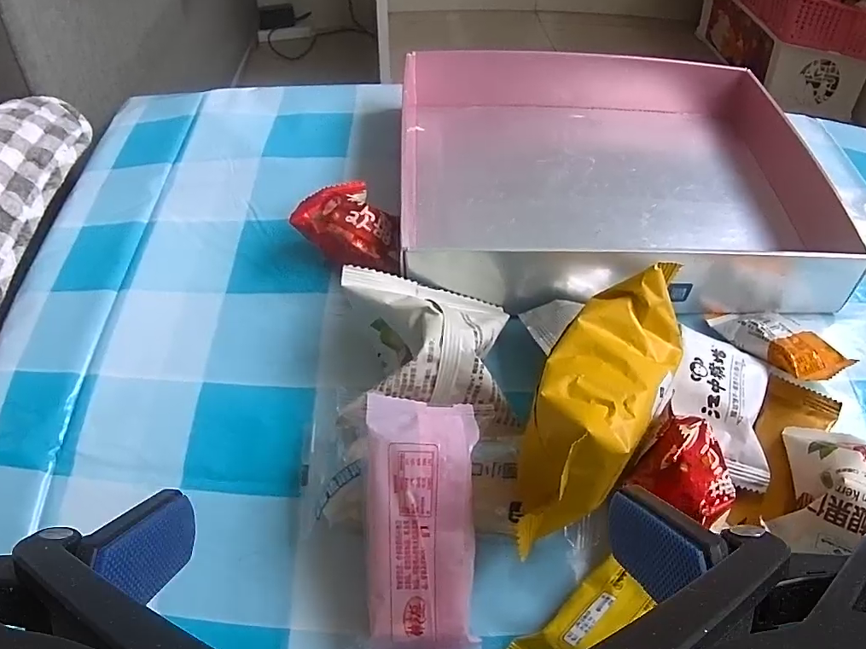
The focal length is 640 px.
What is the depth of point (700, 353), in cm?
26.7
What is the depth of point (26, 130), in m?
0.36
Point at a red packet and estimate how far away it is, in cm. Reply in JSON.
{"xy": [338, 218], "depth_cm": 31.3}
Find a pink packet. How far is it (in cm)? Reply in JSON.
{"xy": [418, 445], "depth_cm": 21.6}
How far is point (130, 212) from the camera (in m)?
0.37
